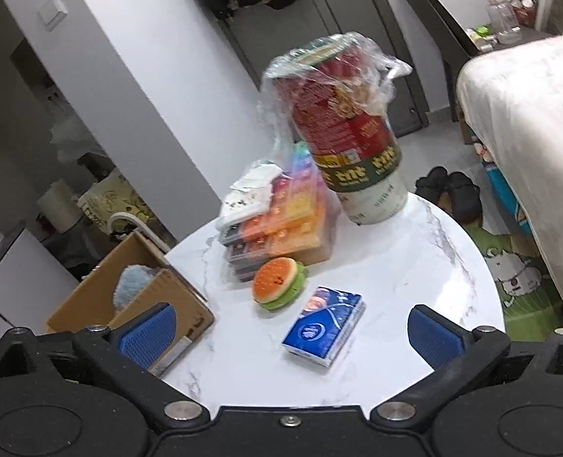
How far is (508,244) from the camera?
1067mm

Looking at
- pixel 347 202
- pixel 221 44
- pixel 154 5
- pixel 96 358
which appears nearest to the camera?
pixel 96 358

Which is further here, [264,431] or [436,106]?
[436,106]

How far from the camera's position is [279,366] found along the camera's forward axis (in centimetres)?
33.9

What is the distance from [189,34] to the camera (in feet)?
4.175

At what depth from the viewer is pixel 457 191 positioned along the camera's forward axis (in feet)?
4.245

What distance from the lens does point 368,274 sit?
0.372 meters

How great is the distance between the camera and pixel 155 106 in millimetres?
950

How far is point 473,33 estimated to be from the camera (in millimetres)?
1250

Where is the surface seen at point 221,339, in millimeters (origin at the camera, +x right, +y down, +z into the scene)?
(-70, 128, 405)

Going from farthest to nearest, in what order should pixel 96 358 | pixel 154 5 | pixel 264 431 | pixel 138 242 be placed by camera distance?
pixel 154 5 > pixel 138 242 > pixel 96 358 > pixel 264 431

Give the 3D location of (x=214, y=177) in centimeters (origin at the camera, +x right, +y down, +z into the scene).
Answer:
(-21.5, -16.3, 114.9)

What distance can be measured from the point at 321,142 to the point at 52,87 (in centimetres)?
302.0

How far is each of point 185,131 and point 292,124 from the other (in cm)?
77.4

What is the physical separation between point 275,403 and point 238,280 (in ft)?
0.617

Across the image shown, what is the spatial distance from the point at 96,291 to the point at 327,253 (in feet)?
1.101

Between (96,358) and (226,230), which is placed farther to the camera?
(226,230)

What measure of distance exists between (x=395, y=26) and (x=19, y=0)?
1590 mm

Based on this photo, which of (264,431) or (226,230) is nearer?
(264,431)

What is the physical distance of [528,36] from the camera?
1.077 m

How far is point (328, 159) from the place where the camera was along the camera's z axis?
1.251 ft

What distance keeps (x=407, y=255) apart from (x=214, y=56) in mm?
1388

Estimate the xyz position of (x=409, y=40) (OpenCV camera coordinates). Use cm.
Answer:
(62.8, -92.6, 153.9)
